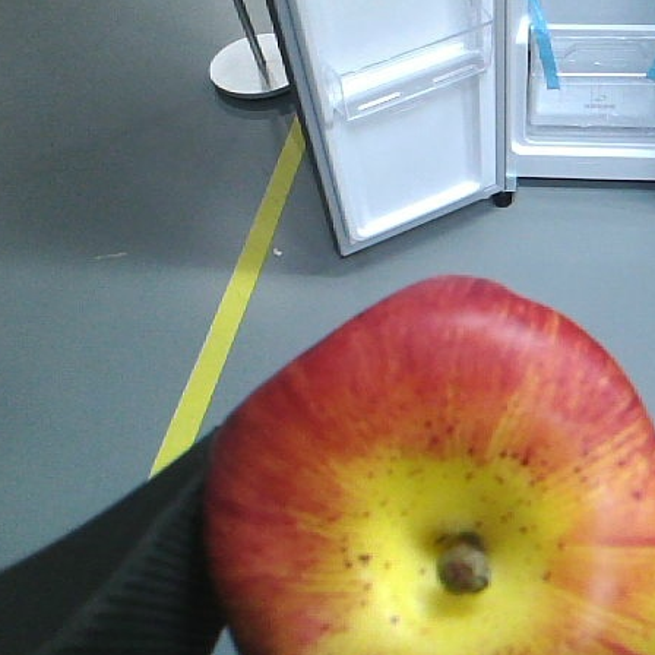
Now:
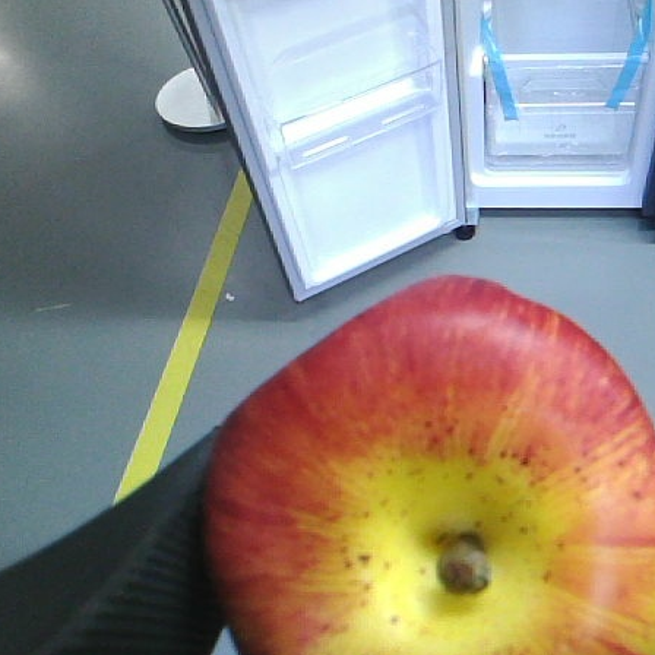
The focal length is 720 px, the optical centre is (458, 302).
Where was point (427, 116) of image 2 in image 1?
[475, 77]
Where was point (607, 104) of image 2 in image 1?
[647, 75]
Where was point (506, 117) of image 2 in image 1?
[549, 86]
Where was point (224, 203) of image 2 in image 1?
[273, 166]
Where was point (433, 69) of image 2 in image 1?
[484, 30]
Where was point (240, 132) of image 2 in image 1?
[300, 84]
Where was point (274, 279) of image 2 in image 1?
[319, 238]
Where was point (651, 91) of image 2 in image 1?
out of view
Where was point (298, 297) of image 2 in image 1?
[344, 252]
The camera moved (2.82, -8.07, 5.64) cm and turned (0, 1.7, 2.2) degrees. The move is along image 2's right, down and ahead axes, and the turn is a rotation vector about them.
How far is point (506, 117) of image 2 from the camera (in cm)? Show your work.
In image 1: (549, 86)
Lens distortion: small
Corrected for the turn = (549, 86) rotated by (0, -1.7, -2.2) degrees = (519, 84)
Disparity in y = 84 - 117 = -33 px
Pixels from centre = 84 - 302 = -218 px
Depth = (focal length * move down - pixels from centre * move ahead) / disparity = (720 * (-8.07) - (-218) * 5.64) / (-33) = (-5810.4 - (-1229.52)) / (-33) = -4580.88 / (-33) = 138.8 cm
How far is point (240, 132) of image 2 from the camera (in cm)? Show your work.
In image 1: (300, 84)
Lens distortion: small
Corrected for the turn = (300, 84) rotated by (0, -1.7, -2.2) degrees = (269, 89)
Disparity in y = 89 - 132 = -43 px
Pixels from centre = 89 - 302 = -213 px
Depth = (focal length * move down - pixels from centre * move ahead) / disparity = (720 * (-8.07) - (-213) * 5.64) / (-43) = (-5810.4 - (-1201.32)) / (-43) = -4609.08 / (-43) = 107.2 cm
